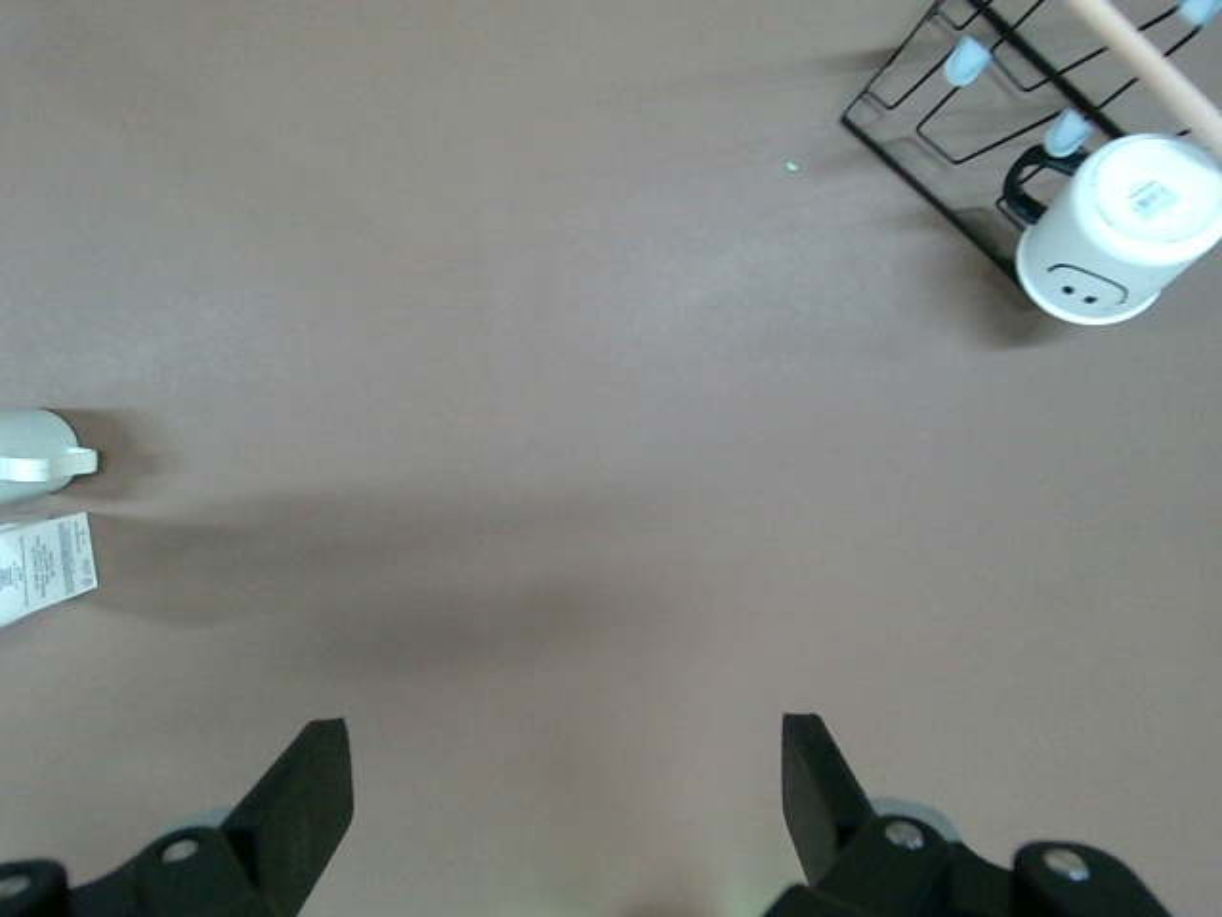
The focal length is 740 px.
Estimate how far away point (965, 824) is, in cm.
64.8
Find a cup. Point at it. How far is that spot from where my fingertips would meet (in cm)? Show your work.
Where the fingertips would meet: pixel (567, 730), depth ≈ 16.4 cm
Cup: pixel (1135, 214), depth ≈ 43.0 cm
Ahead = object depth - fingertip depth = 43.0 - 16.4 = 26.6 cm
Right of the fingertips ≈ 31.6 cm
Down from the fingertips ≈ -20.5 cm
Total distance = sqrt(ahead^2 + right^2 + down^2) = sqrt(26.6^2 + 31.6^2 + (-20.5)^2) = 46.1 cm
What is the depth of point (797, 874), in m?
0.661
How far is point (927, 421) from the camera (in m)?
0.608
